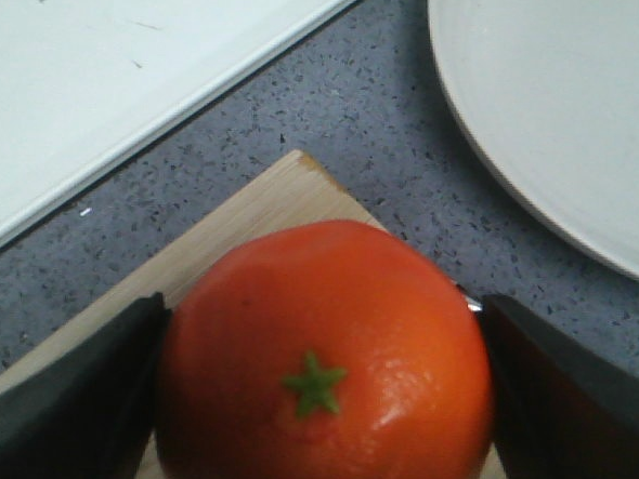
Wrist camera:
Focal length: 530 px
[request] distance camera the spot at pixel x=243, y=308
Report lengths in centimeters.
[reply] The camera is 9.0cm from the spot at pixel x=243, y=308.
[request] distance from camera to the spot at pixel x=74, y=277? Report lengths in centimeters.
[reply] Close to 16.3cm.
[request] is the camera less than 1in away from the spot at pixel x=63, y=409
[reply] No.
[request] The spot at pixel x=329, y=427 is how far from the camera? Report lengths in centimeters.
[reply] I'd say 8.0cm.
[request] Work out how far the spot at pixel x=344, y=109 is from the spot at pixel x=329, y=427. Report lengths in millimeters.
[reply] Around 136mm, point to point.
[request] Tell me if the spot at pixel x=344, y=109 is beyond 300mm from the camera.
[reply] No.
